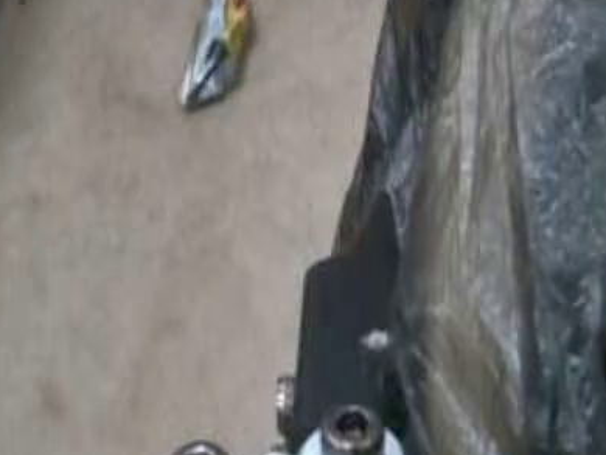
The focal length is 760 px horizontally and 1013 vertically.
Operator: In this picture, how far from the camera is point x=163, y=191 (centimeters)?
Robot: About 74.9 centimeters
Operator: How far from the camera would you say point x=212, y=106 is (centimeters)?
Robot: About 81.1 centimeters
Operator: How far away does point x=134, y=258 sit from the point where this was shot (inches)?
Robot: About 27.7 inches
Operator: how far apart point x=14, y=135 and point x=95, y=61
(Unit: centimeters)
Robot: About 11.2 centimeters
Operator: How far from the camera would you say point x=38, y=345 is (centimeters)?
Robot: About 66.4 centimeters
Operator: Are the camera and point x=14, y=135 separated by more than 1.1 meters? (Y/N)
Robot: N
